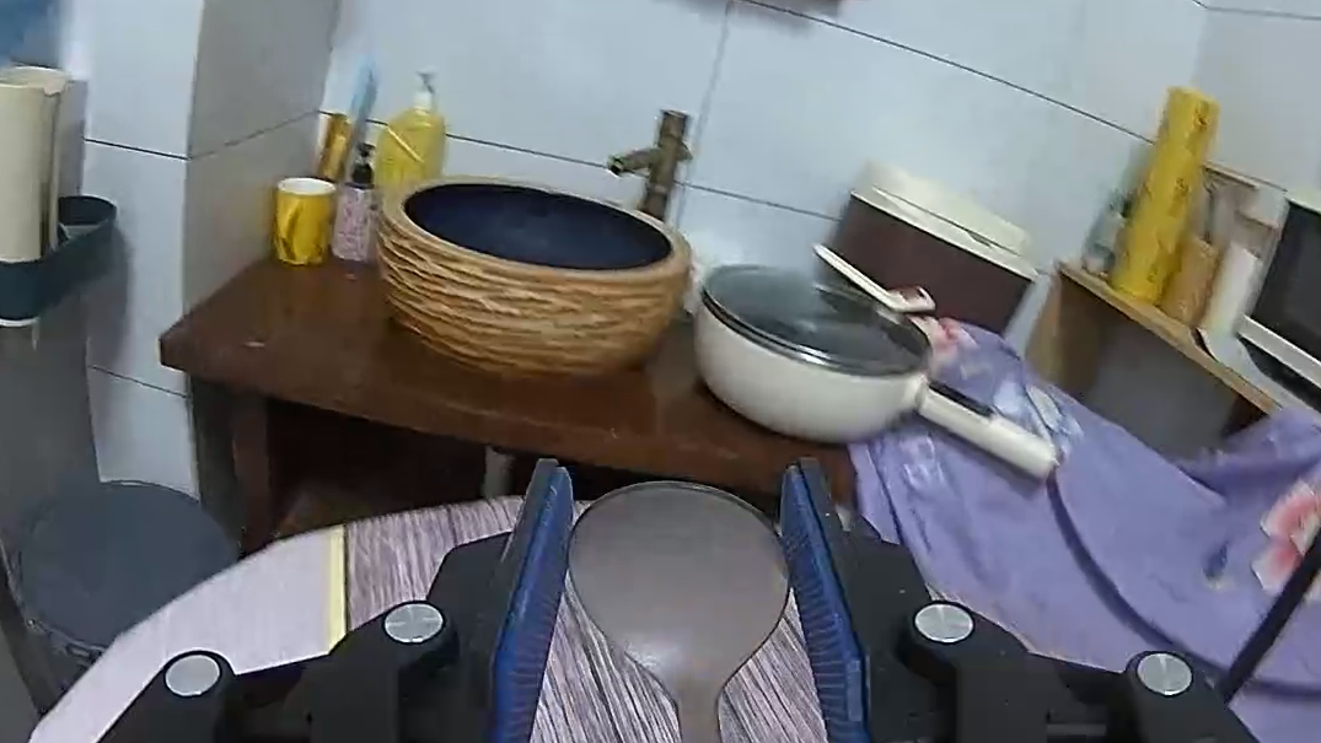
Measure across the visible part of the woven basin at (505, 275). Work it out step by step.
True span ≈ 33.4 cm
Opposite edges: (380, 257), (678, 305)
Span in pixels = √((678 - 380)² + (305 - 257)²) = 302 px
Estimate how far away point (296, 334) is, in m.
0.784
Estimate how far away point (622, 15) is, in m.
1.063
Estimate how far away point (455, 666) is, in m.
0.076
